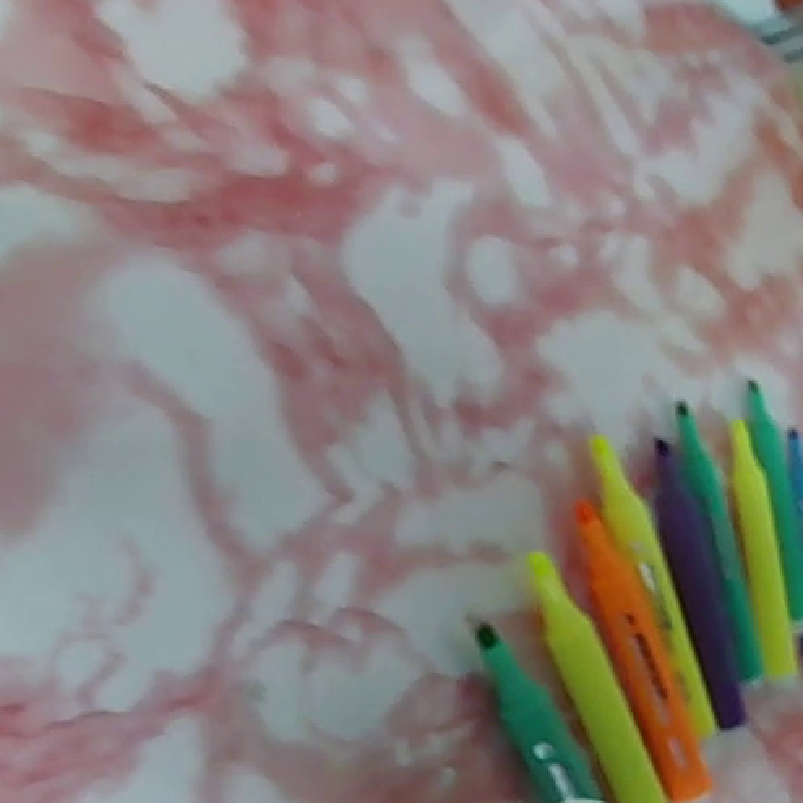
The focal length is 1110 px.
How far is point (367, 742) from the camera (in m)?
0.278
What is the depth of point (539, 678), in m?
0.340
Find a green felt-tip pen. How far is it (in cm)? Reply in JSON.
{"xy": [532, 719], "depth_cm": 31.4}
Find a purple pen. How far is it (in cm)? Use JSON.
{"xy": [683, 529], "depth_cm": 41.4}
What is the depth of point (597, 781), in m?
0.352
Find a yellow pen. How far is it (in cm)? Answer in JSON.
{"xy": [568, 633], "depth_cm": 33.9}
